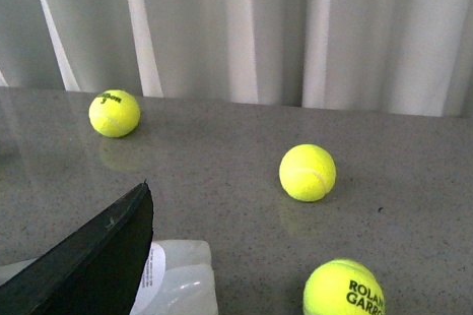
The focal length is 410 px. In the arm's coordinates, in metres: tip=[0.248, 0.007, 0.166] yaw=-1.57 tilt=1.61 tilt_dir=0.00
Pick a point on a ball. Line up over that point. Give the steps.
Ball: pixel (343, 294)
Spot straight below the gripper: below the image
Offset right in the image ≈ 0.037 m
Offset up in the image ≈ 0.134 m
Image right, in the arm's axes = (cos(yaw), sin(yaw)) = (cos(-1.57), sin(-1.57)) = (0.001, -1.000)
Image up, in the arm's axes = (-sin(yaw), cos(yaw)) = (1.000, 0.001)
Move = offset right × image right + offset up × image up = 0.037 × (0.001, -1.000) + 0.134 × (1.000, 0.001) = (0.134, -0.037) m
Target = tip + move = (0.248, 0.007) + (0.134, -0.037) = (0.382, -0.030) m
Distance to move = √(0.134² + (-0.037)²) = 0.139 m
Lined up before the move (within 0.02 m)? 0.139 ≥ 0.02, so no
